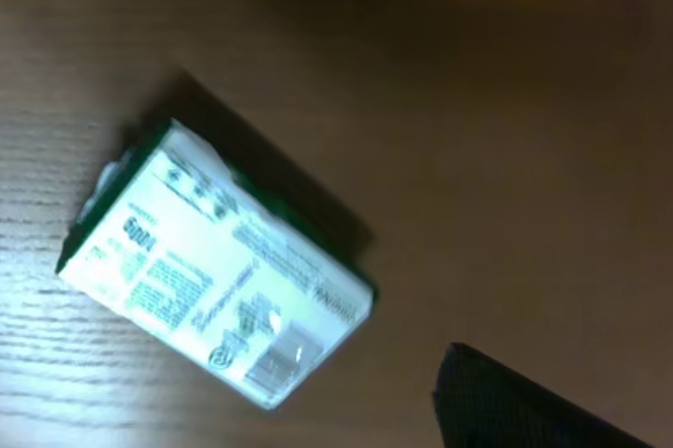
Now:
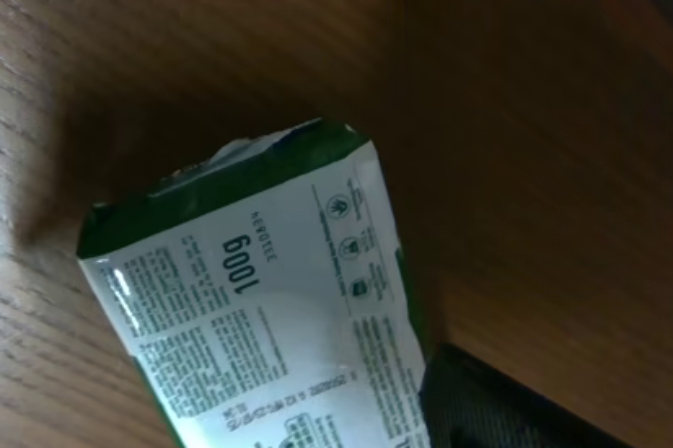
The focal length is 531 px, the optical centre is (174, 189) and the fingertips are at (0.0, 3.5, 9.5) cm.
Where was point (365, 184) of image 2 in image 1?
[183, 153]
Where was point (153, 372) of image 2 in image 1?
[135, 318]
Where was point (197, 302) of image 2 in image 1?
[130, 267]
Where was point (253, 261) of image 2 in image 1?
[145, 229]
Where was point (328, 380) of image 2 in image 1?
[242, 275]
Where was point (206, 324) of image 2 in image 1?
[143, 277]
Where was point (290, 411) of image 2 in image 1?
[231, 304]
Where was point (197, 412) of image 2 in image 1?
[173, 330]
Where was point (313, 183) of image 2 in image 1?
[150, 170]
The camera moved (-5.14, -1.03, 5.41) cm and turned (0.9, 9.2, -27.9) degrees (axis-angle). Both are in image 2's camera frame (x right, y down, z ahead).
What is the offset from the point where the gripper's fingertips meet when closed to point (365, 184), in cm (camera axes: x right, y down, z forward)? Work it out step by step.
Match in image 1: (183, 153)
Lens distortion: small
Without the rotation = (183, 153) rotated by (-0.9, -9.2, 27.9) degrees = (115, 149)
Disparity in x = 115 − 365 = -250 px
Pixels from centre = 115 − 174 = -59 px
Depth = (focal length × move right − pixels from centre × move ahead) ÷ disparity = (531 × (-5.14) − (-59) × 5.41) ÷ (-250) = (-2729.34 − (-319.19)) ÷ (-250) = -2410.15 ÷ (-250) = 9.6 cm
Right of the camera = (x − centre x) × depth ÷ focal length = (365 − 174) × 9.6 ÷ 531 = 3.5 cm
Down from the camera = (y − centre y) × depth ÷ focal length = (184 − 189) × 9.6 ÷ 531 = -0.1 cm
Offset = (right, down, depth) − fingertips = (3.5, -0.1, 9.6) − (0.0, 3.5, 9.5) = (3.5, -3.6, 0.1) cm
Between the fingers? no
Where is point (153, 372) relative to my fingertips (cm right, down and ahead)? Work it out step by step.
Match in image 1: (135, 318)
Lens distortion: small
Without the rotation = (135, 318) rotated by (-0.9, -9.2, 27.9) degrees = (-10, 276)
Disparity in x = -10 − 153 = -163 px
Pixels from centre = -10 − 174 = -184 px
Depth = (focal length × move right − pixels from centre × move ahead) ÷ disparity = (531 × (-5.14) − (-184) × 5.41) ÷ (-163) = (-2729.34 − (-995.44)) ÷ (-163) = -1733.9 ÷ (-163) = 10.6 cm
Right of the camera = (x − centre x) × depth ÷ focal length = (153 − 174) × 10.6 ÷ 531 = -0.4 cm
Down from the camera = (y − centre y) × depth ÷ focal length = (372 − 189) × 10.6 ÷ 531 = 3.7 cm
Offset = (right, down, depth) − fingertips = (-0.4, 3.7, 10.6) − (0.0, 3.5, 9.5) = (-0.4, 0.2, 1.1) cm
Between the fingers? maybe
